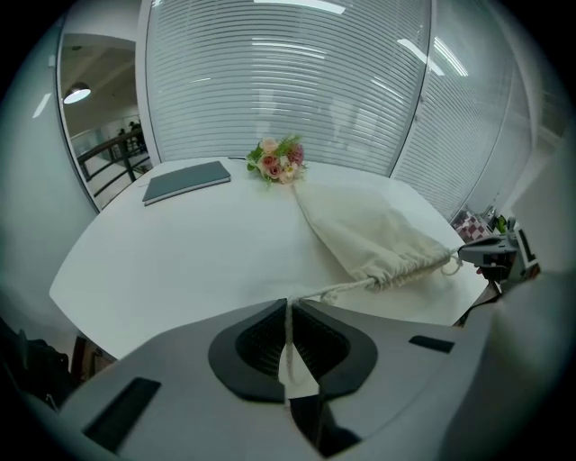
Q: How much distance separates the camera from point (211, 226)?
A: ~204 mm
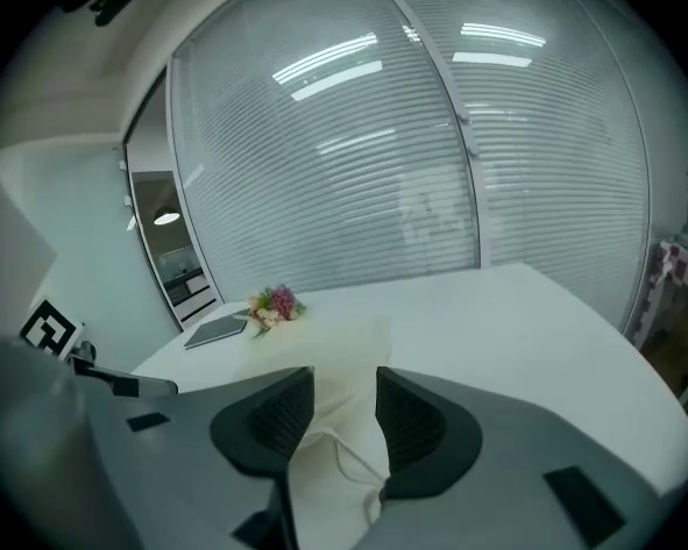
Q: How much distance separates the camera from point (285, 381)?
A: ~75 mm
